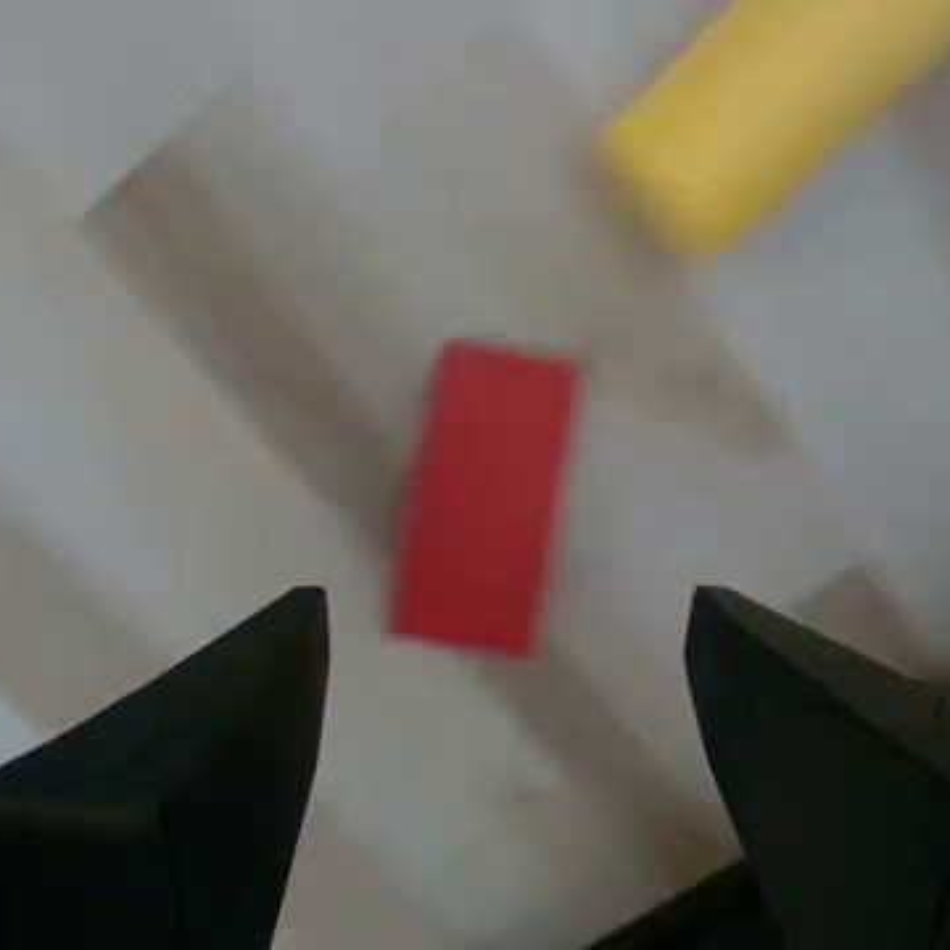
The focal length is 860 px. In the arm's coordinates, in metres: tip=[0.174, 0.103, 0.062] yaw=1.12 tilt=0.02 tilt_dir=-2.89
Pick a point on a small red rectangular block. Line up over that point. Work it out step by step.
Small red rectangular block: at (481, 494)
Where the gripper would land: (491, 455)
Gap right in the image ~ -0.002 m
Gap up in the image ~ -0.008 m
Image right, in the arm's axes = (cos(yaw), sin(yaw)) = (cos(1.12), sin(1.12)) = (0.436, 0.900)
Image up, in the arm's axes = (-sin(yaw), cos(yaw)) = (-0.900, 0.436)
Move = gap right * image right + gap up * image up = -0.002 * (0.436, 0.900) + (-0.008) * (-0.900, 0.436) = (0.006, -0.005) m
Goal = tip + move = (0.174, 0.103) + (0.006, -0.005) = (0.180, 0.098) m
Distance to move = sqrt(0.006**2 + (-0.005)**2) = 0.008 m
Lined up before the move (within 0.02 m)? 0.008 < 0.02, so yes
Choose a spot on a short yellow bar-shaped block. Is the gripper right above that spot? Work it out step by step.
Short yellow bar-shaped block: at (798, 109)
Where the gripper would land: (491, 455)
Gap right in the image ~ 0.046 m
Gap up in the image ~ 0.064 m
Image right, in the arm's axes = (cos(yaw), sin(yaw)) = (cos(1.12), sin(1.12)) = (0.436, 0.900)
Image up, in the arm's axes = (-sin(yaw), cos(yaw)) = (-0.900, 0.436)
Move = gap right * image right + gap up * image up = 0.046 * (0.436, 0.900) + 0.064 * (-0.900, 0.436) = (-0.038, 0.069) m
Goal = tip + move = (0.174, 0.103) + (-0.038, 0.069) = (0.136, 0.172) m
Distance to move = sqrt((-0.038)**2 + 0.069**2) = 0.079 m
Lined up (within 0.02 m)? 0.079 >= 0.02, so no
